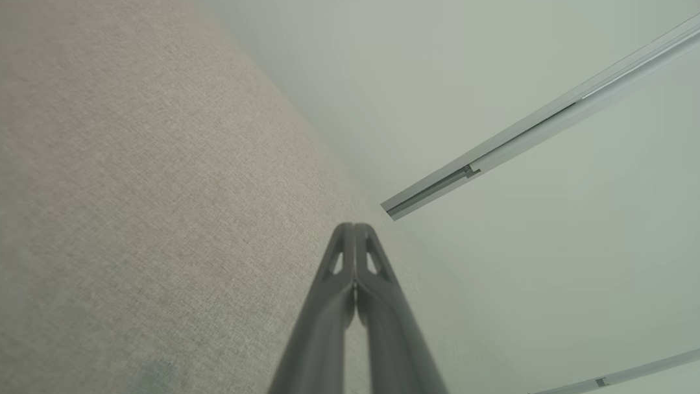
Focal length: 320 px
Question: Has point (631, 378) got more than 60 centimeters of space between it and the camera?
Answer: Yes.

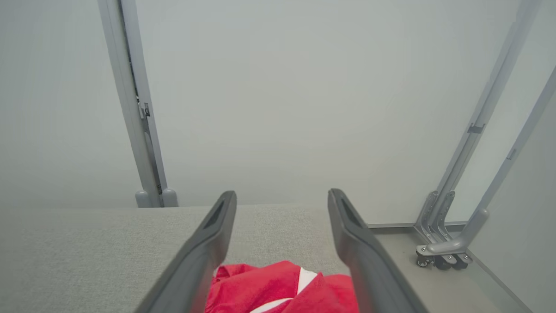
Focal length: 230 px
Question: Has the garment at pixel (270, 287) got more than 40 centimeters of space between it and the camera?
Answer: No.

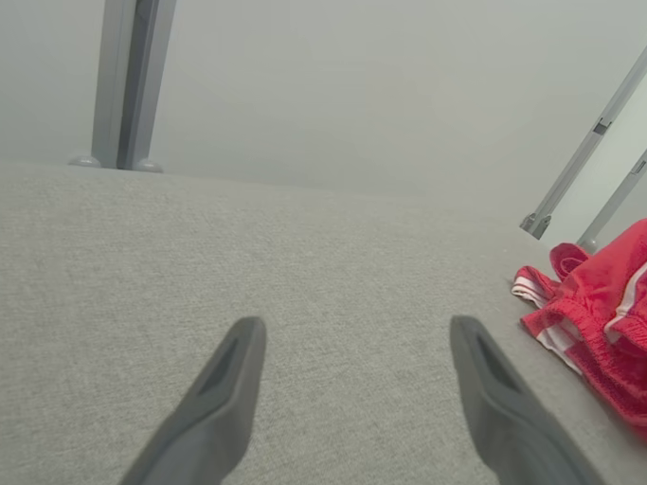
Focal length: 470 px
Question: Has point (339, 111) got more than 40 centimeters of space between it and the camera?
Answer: Yes.

